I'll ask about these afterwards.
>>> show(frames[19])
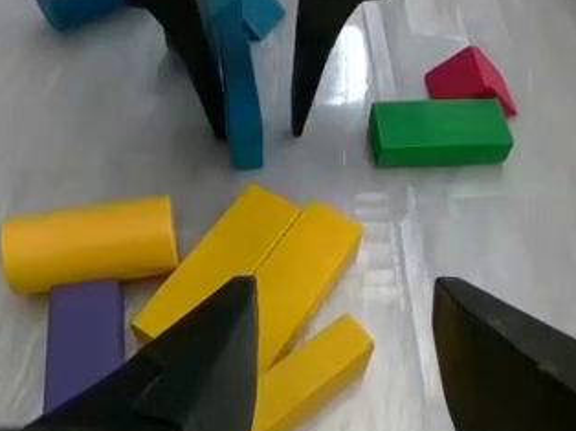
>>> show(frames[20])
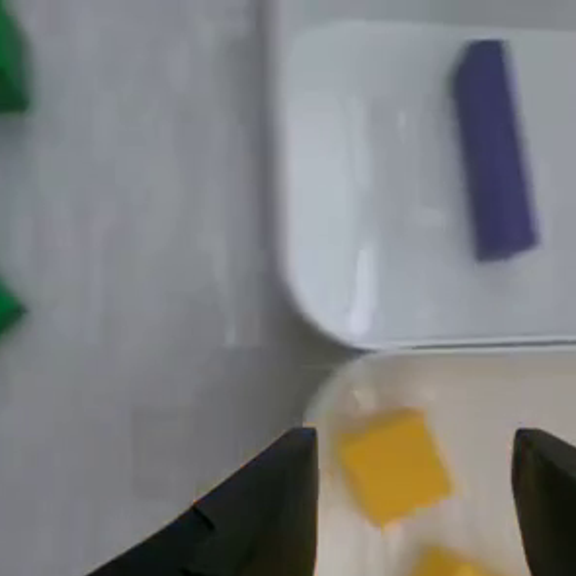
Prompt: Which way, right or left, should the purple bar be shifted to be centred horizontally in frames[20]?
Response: left

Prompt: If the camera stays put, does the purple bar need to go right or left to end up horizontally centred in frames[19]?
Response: right

